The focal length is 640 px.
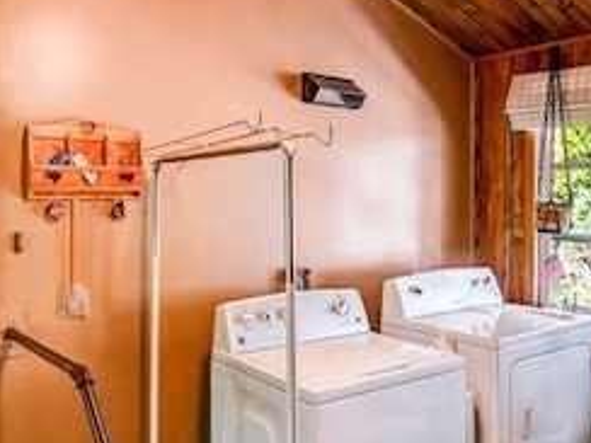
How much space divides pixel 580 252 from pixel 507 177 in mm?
522

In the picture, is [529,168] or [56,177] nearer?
[56,177]

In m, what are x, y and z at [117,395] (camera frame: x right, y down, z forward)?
(-0.64, 0.63, 2.34)

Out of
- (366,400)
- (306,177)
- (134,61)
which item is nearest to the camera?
(366,400)

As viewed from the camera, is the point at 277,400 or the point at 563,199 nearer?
the point at 277,400

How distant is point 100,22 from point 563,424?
93.6 inches

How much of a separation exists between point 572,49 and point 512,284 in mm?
1214

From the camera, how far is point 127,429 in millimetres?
2366

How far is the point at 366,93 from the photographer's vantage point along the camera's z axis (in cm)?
299

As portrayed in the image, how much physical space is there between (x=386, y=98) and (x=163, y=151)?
1193mm

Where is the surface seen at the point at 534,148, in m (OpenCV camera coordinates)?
(1.23, -0.38, 3.26)

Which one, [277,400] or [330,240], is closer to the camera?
[277,400]

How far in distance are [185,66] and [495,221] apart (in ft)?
6.16

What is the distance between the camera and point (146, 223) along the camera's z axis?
2.38 m

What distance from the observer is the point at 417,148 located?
3222 millimetres

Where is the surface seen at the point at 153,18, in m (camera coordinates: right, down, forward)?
(-0.52, -0.76, 2.37)

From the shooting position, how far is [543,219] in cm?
300

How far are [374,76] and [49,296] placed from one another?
1743 mm

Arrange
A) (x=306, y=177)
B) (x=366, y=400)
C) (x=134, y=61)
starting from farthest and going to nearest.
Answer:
(x=306, y=177)
(x=134, y=61)
(x=366, y=400)

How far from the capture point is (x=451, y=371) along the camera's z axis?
2.16 m

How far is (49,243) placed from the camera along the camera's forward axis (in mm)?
2178

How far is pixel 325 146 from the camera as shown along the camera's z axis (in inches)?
111

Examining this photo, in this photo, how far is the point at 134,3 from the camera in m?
2.33
